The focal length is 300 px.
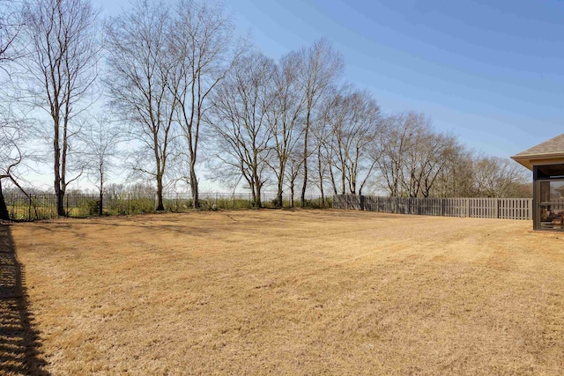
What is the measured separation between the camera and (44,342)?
258cm

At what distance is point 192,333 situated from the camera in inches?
111

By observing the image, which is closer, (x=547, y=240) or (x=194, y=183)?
(x=547, y=240)

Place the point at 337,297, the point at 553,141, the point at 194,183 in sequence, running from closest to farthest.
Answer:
the point at 337,297 → the point at 553,141 → the point at 194,183

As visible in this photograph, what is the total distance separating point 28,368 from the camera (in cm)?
221

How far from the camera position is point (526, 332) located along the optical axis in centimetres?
285

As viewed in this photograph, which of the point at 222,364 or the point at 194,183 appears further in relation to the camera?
the point at 194,183

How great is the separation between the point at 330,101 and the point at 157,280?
2308 centimetres

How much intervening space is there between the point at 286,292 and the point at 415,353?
1.76m

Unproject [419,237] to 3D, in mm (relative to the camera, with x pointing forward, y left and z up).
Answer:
(8906, -4028, -1441)

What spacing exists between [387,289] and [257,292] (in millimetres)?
1710

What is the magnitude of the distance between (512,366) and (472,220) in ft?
54.8

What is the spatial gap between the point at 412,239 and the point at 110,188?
14.7 m

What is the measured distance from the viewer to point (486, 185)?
30.7 metres

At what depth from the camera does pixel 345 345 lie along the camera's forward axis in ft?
8.58

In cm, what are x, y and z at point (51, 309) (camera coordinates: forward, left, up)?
(332, 251, -132)

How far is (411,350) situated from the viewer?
8.29 ft

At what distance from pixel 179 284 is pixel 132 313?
38.6 inches

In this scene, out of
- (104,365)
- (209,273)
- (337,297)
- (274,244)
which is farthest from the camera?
(274,244)

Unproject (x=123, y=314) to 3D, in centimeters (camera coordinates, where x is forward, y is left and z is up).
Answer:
(321, 167, -134)

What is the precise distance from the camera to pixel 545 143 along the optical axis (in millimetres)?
9625

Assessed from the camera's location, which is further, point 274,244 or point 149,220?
point 149,220

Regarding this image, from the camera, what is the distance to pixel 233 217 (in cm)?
1550
